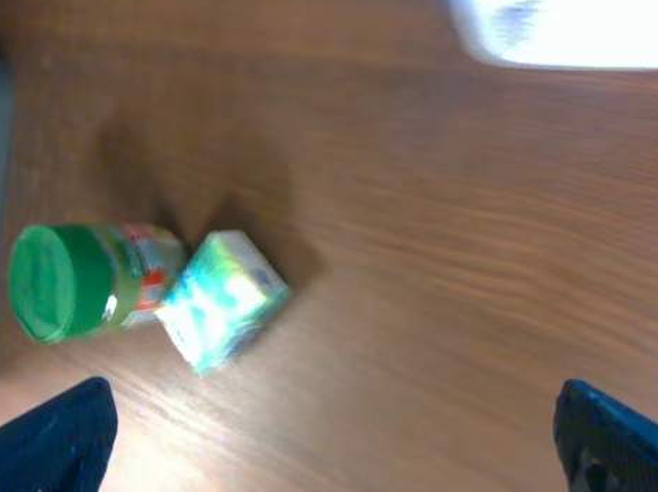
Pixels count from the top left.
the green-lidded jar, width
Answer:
It measures about 6.1 centimeters.
